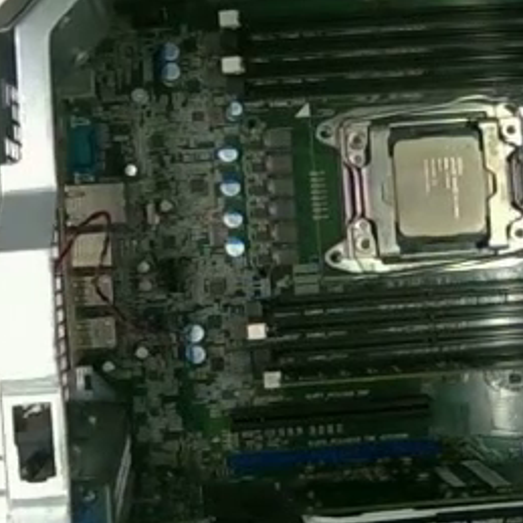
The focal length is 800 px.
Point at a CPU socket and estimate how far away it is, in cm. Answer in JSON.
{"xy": [435, 178], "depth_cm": 35.3}
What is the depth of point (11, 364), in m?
0.205
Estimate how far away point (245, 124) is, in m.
0.360
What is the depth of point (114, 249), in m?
0.339
